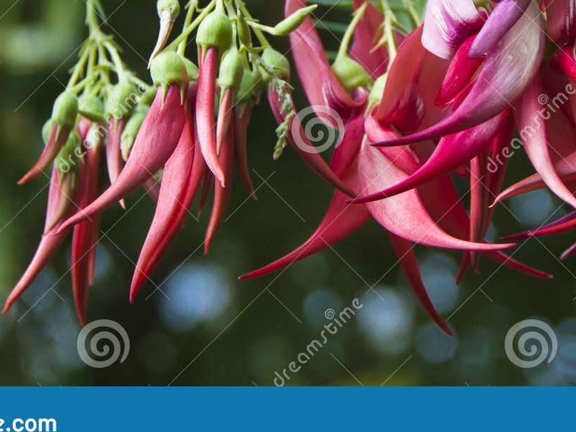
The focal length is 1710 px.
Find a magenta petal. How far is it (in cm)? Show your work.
Location: (493, 80)
Opposite edges: (377, 144), (542, 31)
Size in the image = √((542 - 377)² + (144 - 31)²) = 200 px
Physical size ≈ 2.7 cm
Distance from the camera = focal length × physical size / size in the image = 1710 × 2.7 / 200 = 23.1 cm
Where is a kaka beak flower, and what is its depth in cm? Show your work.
Location: (61, 211)
Opposite edges: (77, 316), (88, 122)
Size in the image = √((88 - 77)² + (316 - 122)²) = 194 px
Physical size ≈ 3.1 cm
Distance from the camera = focal length × physical size / size in the image = 1710 × 3.1 / 194 = 27.3 cm
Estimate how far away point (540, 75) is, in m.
0.24
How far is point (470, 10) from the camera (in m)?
0.24
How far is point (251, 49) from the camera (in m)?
0.26
